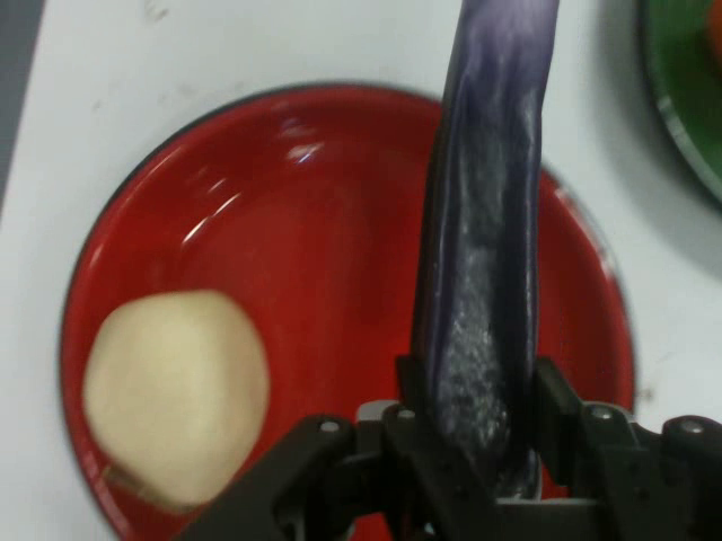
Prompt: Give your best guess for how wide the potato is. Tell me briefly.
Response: Width-wise, the potato comes in at 7.3 cm.

